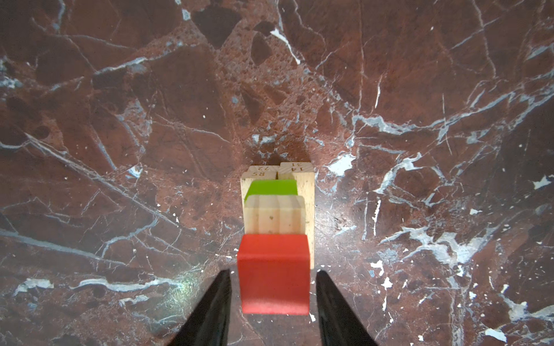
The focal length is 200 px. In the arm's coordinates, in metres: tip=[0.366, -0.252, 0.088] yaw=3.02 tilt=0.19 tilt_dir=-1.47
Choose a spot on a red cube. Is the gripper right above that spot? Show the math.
Red cube: pixel (274, 256)
Spot straight below the gripper: (274, 285)
Error right in the image ≈ 0.000 m
Error up in the image ≈ 0.022 m
Image right, in the arm's axes = (cos(yaw), sin(yaw)) = (cos(3.02), sin(3.02)) = (-0.993, 0.121)
Image up, in the arm's axes = (-sin(yaw), cos(yaw)) = (-0.121, -0.993)
Move = error right × image right + error up × image up = 0.000 × (-0.993, 0.121) + 0.022 × (-0.121, -0.993) = (-0.003, -0.022) m
Target = tip + move = (0.366, -0.252) + (-0.003, -0.022) = (0.363, -0.274) m
Length of the move = √((-0.003)² + (-0.022)²) = 0.022 m
Lined up (within 0.02 m)? 0.022 ≥ 0.02, so no
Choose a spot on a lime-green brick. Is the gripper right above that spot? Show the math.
Lime-green brick: pixel (260, 186)
Spot straight below the gripper: (274, 285)
Error right in the image ≈ -0.009 m
Error up in the image ≈ 0.035 m
Image right, in the arm's axes = (cos(yaw), sin(yaw)) = (cos(3.02), sin(3.02)) = (-0.993, 0.121)
Image up, in the arm's axes = (-sin(yaw), cos(yaw)) = (-0.121, -0.993)
Move = error right × image right + error up × image up = -0.009 × (-0.993, 0.121) + 0.035 × (-0.121, -0.993) = (0.005, -0.036) m
Target = tip + move = (0.366, -0.252) + (0.005, -0.036) = (0.371, -0.288) m
Length of the move = √(0.005² + (-0.036)²) = 0.036 m
Lined up (within 0.02 m)? 0.036 ≥ 0.02, so no
